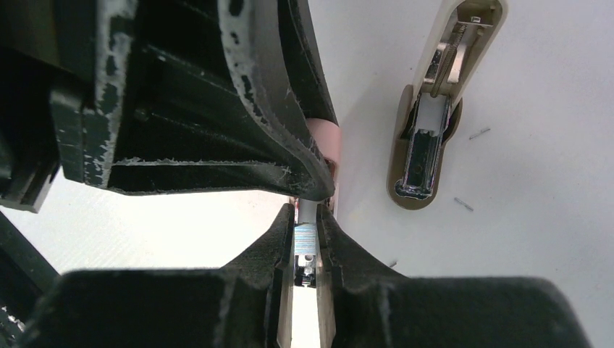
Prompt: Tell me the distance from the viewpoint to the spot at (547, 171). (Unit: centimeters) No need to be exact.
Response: 17

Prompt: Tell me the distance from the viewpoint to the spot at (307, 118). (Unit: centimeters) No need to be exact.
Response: 12

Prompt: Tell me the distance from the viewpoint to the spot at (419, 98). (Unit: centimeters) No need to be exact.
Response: 16

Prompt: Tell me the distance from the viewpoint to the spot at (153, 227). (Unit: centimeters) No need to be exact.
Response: 19

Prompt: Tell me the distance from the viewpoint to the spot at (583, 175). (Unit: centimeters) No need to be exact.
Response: 17

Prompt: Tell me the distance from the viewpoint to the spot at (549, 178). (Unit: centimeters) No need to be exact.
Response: 17

